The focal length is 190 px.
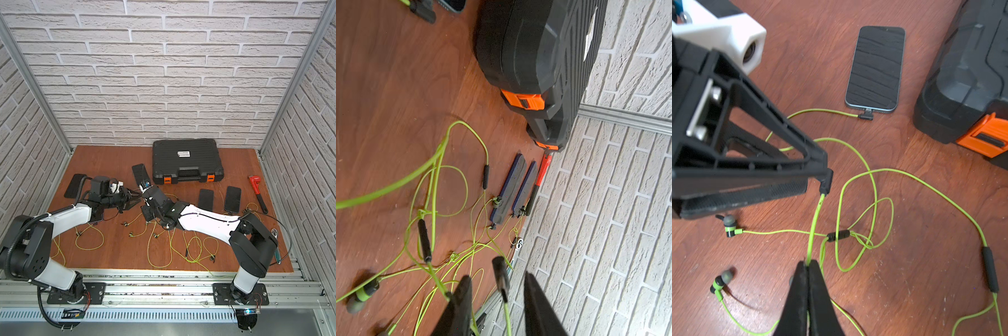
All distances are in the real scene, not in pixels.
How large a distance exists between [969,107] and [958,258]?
0.137 meters

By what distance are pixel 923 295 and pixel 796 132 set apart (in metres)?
0.193

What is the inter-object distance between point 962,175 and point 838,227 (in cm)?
15.4

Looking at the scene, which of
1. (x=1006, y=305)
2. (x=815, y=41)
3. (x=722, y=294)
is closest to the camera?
(x=722, y=294)

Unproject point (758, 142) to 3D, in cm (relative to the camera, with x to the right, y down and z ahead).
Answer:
(-5.9, -1.7, 12.7)

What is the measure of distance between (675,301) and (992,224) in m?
0.345

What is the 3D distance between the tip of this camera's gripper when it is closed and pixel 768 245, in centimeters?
13.1

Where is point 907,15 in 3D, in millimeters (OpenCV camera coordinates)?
(111, -241, 338)

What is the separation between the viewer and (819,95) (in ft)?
0.900

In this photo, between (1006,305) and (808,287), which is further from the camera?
(1006,305)

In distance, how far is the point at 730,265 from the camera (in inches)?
7.63

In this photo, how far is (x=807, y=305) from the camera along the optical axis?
68 millimetres

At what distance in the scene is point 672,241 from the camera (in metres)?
0.196

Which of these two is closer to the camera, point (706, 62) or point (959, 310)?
point (706, 62)

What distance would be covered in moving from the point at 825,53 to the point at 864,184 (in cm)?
21.1

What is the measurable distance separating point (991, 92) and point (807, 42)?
26.1cm

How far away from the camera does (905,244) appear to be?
0.214m

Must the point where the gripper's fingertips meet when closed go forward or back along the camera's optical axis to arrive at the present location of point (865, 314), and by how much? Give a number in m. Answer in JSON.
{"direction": "forward", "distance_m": 0.095}

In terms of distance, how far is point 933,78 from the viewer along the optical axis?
21.1 cm

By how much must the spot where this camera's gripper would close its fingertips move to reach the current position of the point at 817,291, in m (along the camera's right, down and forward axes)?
(0.007, -0.007, -0.026)

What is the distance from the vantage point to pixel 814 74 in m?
0.288

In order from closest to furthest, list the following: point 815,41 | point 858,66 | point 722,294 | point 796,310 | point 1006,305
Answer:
1. point 796,310
2. point 722,294
3. point 1006,305
4. point 858,66
5. point 815,41

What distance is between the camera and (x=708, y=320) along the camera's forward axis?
176 mm

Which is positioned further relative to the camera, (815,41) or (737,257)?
(815,41)

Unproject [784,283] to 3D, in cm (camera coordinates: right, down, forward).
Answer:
(-6.0, 11.3, 19.2)

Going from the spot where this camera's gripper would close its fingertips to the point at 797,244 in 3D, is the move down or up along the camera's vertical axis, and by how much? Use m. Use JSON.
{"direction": "down", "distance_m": 0.030}

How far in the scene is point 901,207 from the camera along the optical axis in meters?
0.227
